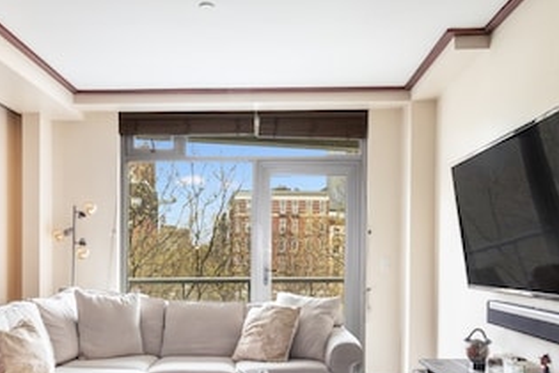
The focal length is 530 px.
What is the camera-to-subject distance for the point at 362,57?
395 centimetres

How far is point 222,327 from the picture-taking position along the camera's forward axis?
3838 millimetres

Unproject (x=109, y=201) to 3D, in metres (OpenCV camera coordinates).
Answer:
(-1.58, 0.15, 4.85)

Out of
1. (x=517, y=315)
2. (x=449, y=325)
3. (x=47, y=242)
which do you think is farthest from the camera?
(x=47, y=242)

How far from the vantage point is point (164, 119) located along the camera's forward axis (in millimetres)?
4925

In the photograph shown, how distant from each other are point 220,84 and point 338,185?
4.65 ft

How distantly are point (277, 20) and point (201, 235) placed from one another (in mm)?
2269

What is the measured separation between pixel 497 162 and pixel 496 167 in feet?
0.12

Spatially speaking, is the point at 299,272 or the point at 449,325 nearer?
the point at 449,325

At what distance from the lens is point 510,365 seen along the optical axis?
242 centimetres

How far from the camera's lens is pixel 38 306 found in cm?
343

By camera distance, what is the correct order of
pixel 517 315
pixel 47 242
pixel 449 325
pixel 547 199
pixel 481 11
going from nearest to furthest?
pixel 547 199
pixel 517 315
pixel 481 11
pixel 449 325
pixel 47 242

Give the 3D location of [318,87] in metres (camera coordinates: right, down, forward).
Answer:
(0.31, -0.79, 4.59)

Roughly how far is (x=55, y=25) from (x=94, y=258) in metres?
2.17

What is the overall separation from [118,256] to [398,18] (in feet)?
10.1

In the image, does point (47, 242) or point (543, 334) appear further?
point (47, 242)

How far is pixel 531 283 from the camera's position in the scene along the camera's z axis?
2485 millimetres

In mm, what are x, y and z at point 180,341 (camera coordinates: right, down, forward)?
(-738, 1153, 3777)

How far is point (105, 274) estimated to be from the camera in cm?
475

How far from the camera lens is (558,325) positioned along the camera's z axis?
235cm

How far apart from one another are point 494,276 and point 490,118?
3.35 ft

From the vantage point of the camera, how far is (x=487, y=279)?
9.78 ft
